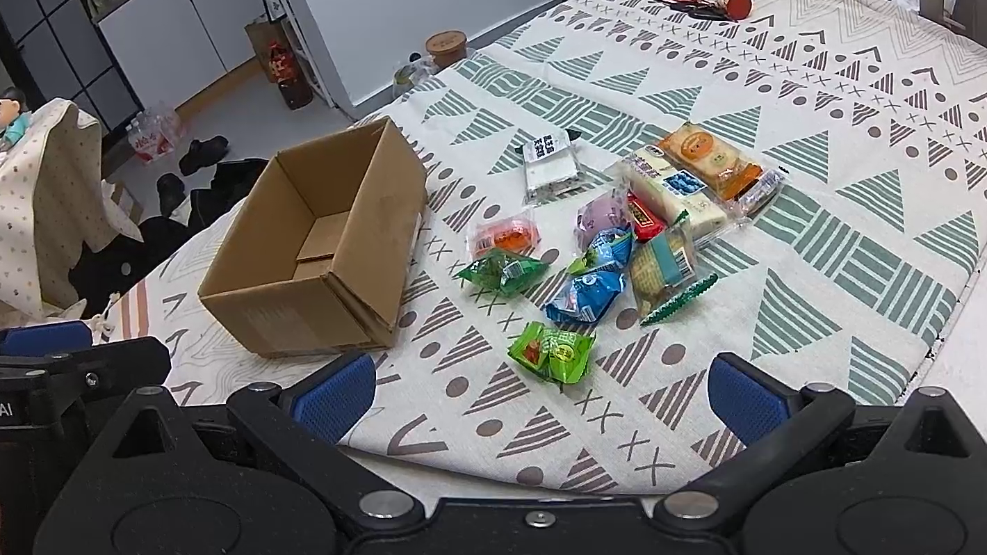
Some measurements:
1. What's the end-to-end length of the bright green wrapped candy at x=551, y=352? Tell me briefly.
Tip to tip, the bright green wrapped candy at x=551, y=352 measures about 5.4 cm.
